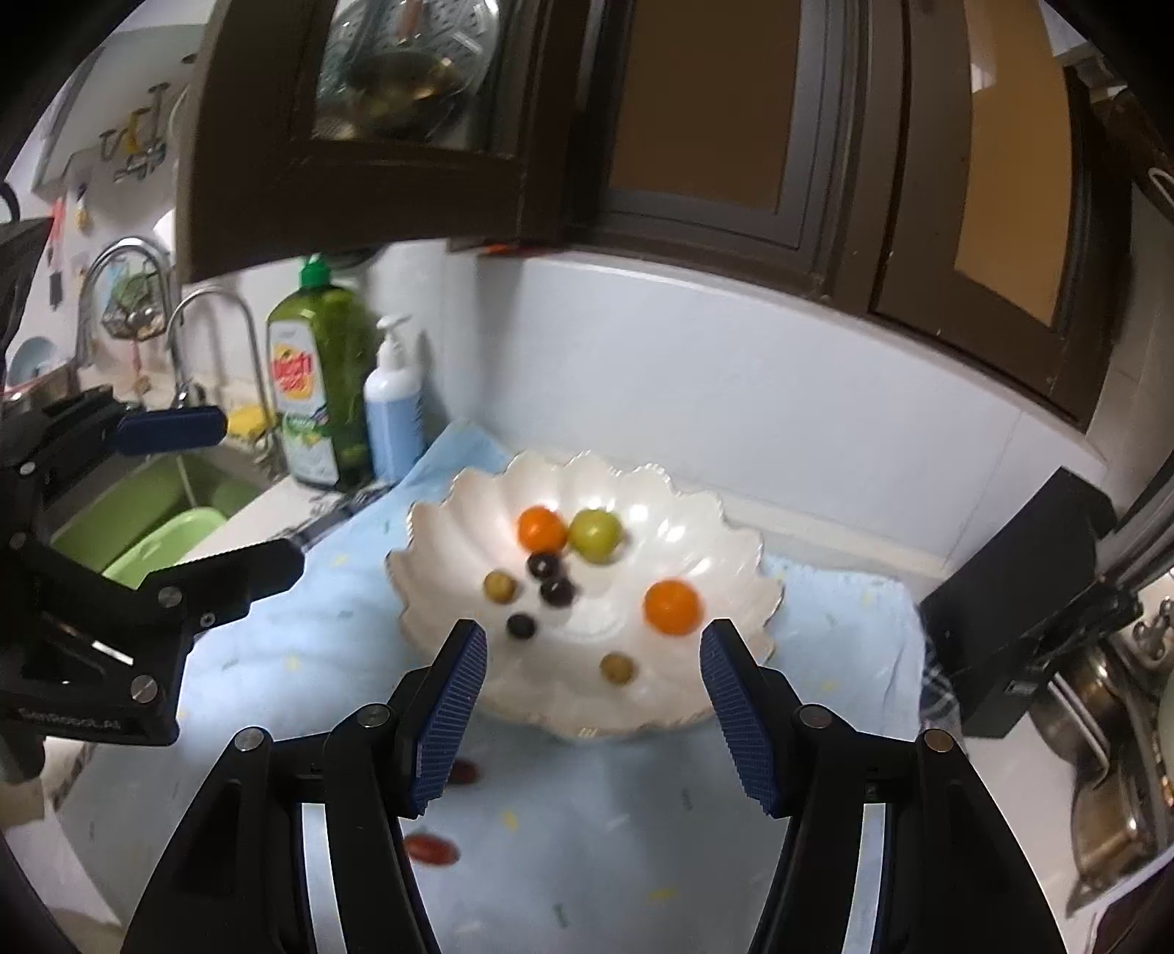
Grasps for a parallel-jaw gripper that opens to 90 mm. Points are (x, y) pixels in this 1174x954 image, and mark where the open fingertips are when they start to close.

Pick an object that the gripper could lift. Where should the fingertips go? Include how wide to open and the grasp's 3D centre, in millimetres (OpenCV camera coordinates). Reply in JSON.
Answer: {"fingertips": [[527, 597], [585, 600]], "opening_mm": 46, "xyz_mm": [-30, 75, 352]}

